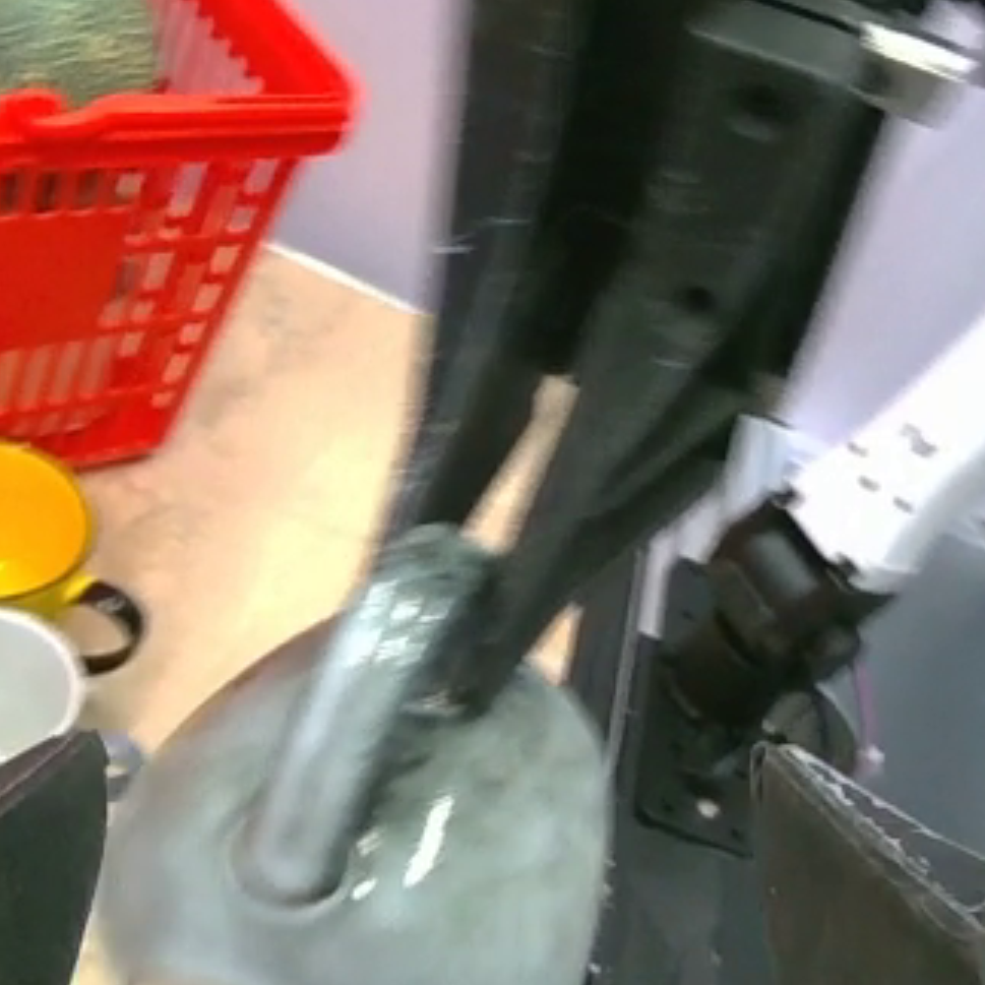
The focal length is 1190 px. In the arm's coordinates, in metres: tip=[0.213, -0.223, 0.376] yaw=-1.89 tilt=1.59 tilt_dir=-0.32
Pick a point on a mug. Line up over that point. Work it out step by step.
Mug: at (410, 879)
Going straight down, the gripper lands at: (318, 949)
Error right in the image ≈ 0.013 m
Error up in the image ≈ 0.011 m
Image right, in the arm's axes = (cos(yaw), sin(yaw)) = (cos(-1.89), sin(-1.89)) = (-0.314, -0.949)
Image up, in the arm's axes = (-sin(yaw), cos(yaw)) = (0.949, -0.314)
Move = error right * image right + error up * image up = 0.013 * (-0.314, -0.949) + 0.011 * (0.949, -0.314) = (0.006, -0.016) m
New position = tip + move = (0.213, -0.223) + (0.006, -0.016) = (0.219, -0.239) m
Length of the move = sqrt(0.006^2 + (-0.016)^2) = 0.017 m
Already lined up (within 0.02 m)? 0.017 < 0.02, so yes
